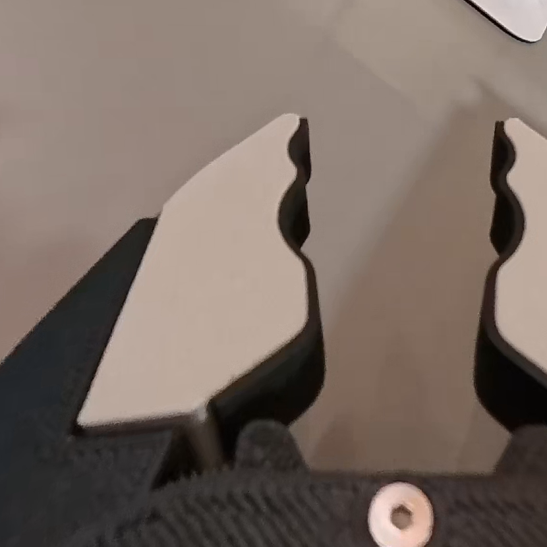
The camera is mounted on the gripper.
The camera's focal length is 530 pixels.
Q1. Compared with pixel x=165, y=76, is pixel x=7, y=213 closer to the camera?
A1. yes

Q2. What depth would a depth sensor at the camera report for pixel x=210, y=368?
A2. 7.7 cm

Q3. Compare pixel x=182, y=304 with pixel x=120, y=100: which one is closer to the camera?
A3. pixel x=182, y=304

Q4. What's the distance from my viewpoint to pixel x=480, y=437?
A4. 21.3 cm

